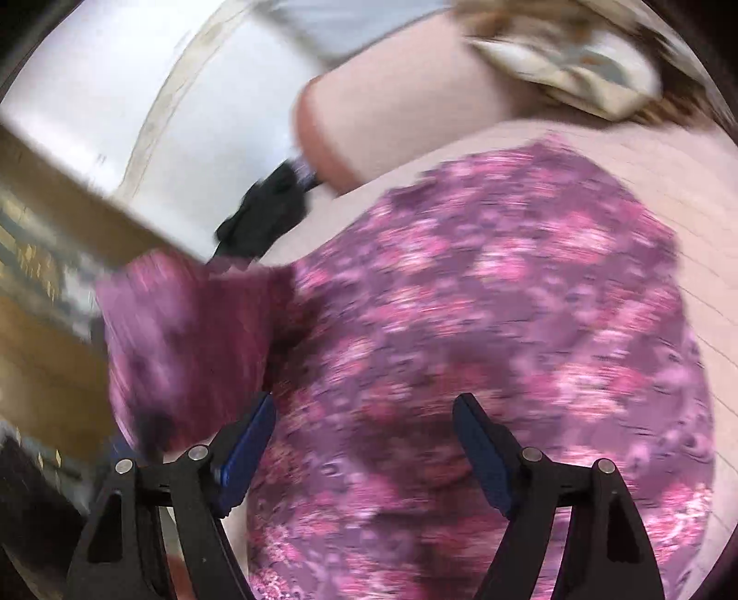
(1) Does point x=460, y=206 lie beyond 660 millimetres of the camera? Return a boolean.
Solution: false
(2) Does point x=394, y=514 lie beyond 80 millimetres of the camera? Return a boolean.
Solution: true
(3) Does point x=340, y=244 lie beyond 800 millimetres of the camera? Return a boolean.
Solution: false
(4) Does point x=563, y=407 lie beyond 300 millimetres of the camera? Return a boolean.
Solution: false
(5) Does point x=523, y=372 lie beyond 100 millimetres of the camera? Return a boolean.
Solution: true
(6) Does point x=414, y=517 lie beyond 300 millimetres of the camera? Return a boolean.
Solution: false
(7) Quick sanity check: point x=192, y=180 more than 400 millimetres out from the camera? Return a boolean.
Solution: true
